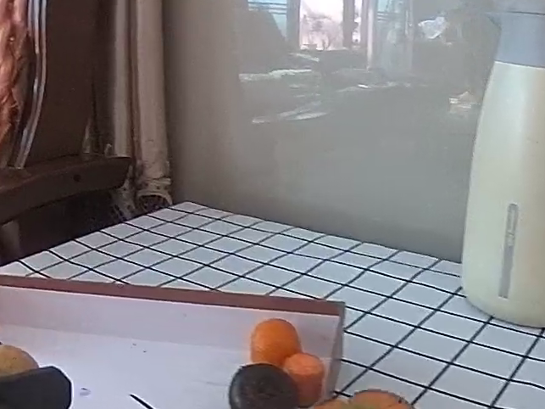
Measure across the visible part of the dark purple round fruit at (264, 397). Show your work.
True size ≈ 4.2 cm
Endpoints: (228, 397), (297, 397)
Size in pixels = 297 − 228 = 69 px
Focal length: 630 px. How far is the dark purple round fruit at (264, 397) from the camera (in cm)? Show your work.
Distance = focal length × true size ÷ size in pixels = 630 × 4.2 ÷ 69 = 38.3 cm
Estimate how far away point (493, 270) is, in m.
0.523
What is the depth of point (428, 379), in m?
0.451
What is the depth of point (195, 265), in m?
0.634
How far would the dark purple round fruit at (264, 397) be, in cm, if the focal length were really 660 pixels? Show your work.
Distance = focal length × true size ÷ size in pixels = 660 × 4.2 ÷ 69 = 40.2 cm
